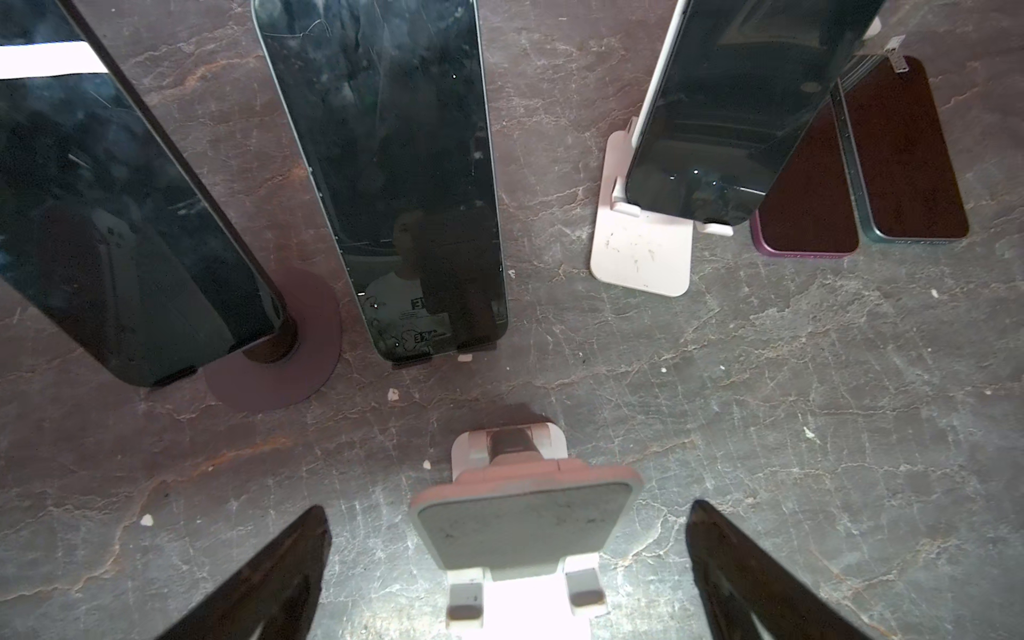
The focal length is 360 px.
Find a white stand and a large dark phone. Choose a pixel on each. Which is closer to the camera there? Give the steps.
White stand: pixel (641, 247), depth ≈ 24.0 cm
Large dark phone: pixel (378, 68), depth ≈ 12.3 cm
Depths: 12.3 < 24.0
Answer: large dark phone
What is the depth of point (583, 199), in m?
0.255
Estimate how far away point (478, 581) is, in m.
0.157
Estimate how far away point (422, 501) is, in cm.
9.6
